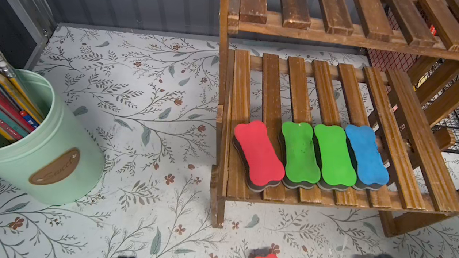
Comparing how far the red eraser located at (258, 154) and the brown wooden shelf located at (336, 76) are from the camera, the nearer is the red eraser.
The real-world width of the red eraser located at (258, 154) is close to 3.6 cm.
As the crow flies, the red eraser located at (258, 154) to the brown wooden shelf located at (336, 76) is 19.4 cm.
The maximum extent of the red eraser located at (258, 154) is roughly 7.0 cm.
